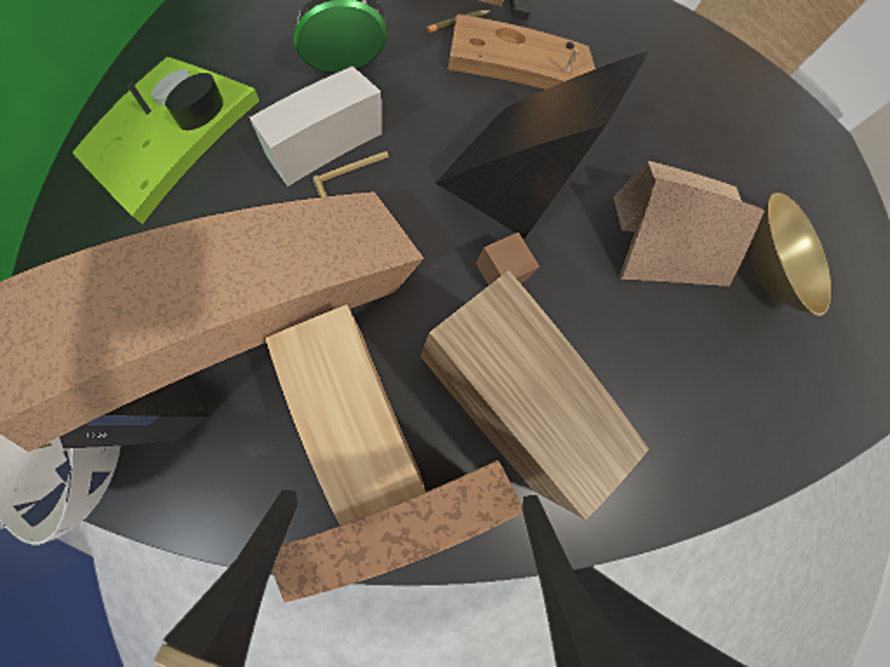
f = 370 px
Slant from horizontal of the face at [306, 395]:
0°
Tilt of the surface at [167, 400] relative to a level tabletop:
90°
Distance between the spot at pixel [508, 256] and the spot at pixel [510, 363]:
91 mm
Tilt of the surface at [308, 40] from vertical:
0°
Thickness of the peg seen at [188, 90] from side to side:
49 mm
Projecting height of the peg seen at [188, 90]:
29 mm
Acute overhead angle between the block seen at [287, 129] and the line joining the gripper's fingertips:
38°
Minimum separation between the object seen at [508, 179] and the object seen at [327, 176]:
44 mm
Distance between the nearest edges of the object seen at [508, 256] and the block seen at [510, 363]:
17 mm
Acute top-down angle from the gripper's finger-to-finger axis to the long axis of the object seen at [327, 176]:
26°
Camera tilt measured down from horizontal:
76°
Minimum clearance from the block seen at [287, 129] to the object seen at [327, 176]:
9 mm
